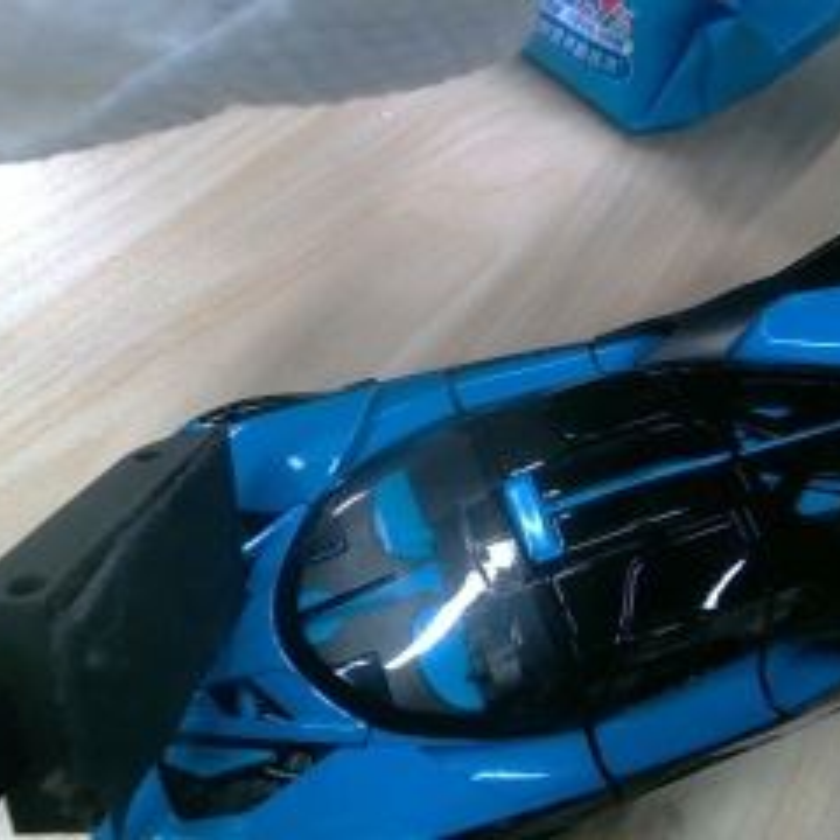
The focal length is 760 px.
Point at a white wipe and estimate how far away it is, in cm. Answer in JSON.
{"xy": [1, 78], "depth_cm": 7.2}
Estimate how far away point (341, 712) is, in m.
0.089
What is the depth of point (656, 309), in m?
0.161
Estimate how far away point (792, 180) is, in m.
0.190
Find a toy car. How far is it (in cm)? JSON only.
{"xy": [544, 596], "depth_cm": 9.0}
